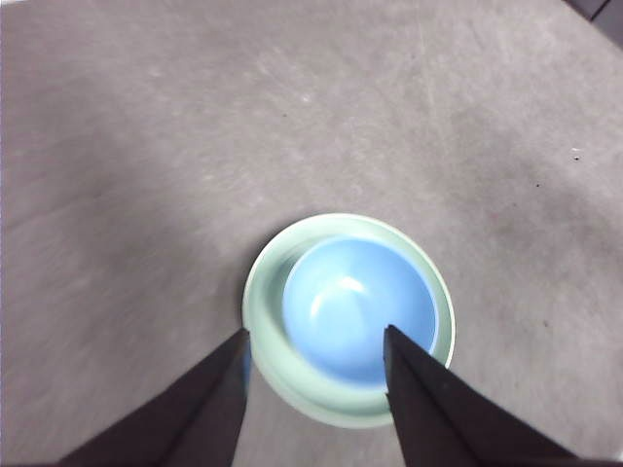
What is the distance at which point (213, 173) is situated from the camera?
1.544 feet

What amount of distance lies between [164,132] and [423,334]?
1.112ft

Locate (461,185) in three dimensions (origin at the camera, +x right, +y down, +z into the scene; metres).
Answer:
(0.173, -0.059, 0.535)

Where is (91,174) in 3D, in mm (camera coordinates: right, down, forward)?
(-225, -59, 441)

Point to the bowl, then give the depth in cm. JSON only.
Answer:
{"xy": [355, 306], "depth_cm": 43.2}

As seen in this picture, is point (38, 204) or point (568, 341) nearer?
point (38, 204)

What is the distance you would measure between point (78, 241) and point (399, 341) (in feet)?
1.26

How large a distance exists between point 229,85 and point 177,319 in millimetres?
290

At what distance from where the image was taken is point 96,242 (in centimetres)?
41.0

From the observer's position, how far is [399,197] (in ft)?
1.66

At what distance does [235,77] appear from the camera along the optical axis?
538 mm

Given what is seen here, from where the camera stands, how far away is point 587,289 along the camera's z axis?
1.652 ft

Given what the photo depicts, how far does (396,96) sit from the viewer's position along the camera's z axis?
22.88 inches

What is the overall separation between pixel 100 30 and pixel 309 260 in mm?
387

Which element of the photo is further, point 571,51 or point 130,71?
point 571,51

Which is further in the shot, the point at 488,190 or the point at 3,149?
the point at 488,190

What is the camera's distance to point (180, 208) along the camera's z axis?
44.4 centimetres

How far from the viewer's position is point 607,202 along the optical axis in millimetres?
574
